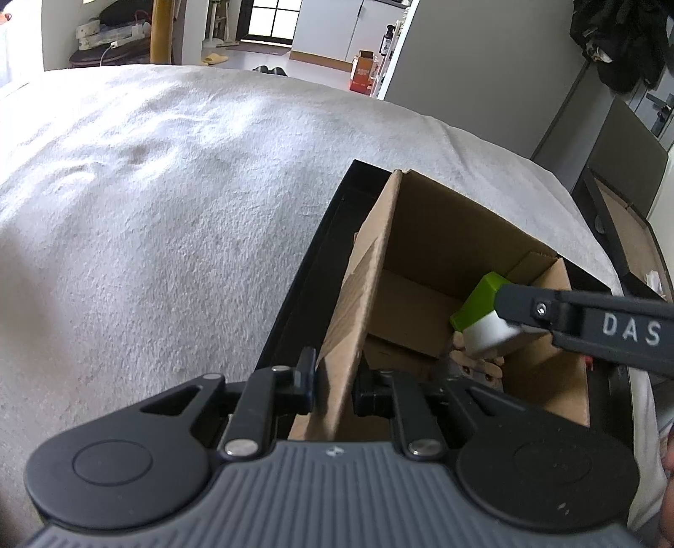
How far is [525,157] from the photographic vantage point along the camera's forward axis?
4.555ft

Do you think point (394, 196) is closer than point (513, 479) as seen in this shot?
No

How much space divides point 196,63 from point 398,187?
72.47 inches

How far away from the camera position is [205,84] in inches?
18.77

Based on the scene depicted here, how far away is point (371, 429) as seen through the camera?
167mm

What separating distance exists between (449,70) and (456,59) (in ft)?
0.220

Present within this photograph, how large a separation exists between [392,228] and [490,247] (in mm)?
71

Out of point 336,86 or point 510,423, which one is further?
point 336,86

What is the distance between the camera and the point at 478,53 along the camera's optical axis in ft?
3.410

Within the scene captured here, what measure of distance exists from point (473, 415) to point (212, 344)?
16.5 cm

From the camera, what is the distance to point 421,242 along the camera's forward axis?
0.214 m

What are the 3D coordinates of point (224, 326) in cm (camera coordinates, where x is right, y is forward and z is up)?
(-7.3, 19.9, -3.1)

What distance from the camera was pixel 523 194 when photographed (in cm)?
46.8

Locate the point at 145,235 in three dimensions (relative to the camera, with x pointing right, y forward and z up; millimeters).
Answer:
(-155, 225, 37)

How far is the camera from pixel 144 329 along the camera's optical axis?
0.181 metres

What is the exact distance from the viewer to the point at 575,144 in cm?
103.8

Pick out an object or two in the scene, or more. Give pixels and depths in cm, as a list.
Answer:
- white USB charger (491,333): 14.9 cm
- black tray (312,261): 23.5 cm
- open cardboard box (421,236): 21.1 cm
- white blanket (169,211): 24.7 cm
- green hexagonal block (476,304): 20.3 cm

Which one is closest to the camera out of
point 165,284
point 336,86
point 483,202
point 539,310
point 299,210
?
point 539,310
